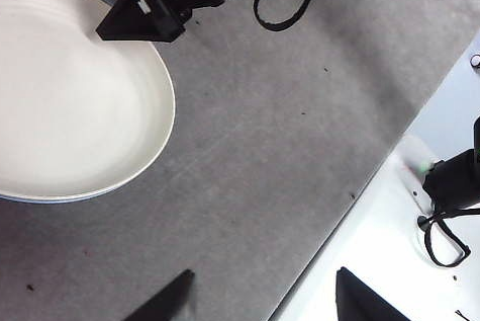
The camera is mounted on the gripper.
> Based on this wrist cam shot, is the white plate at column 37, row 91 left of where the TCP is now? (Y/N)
Y.
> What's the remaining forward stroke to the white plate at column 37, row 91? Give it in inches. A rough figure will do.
10in.
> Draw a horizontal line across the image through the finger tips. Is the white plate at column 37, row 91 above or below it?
Above.
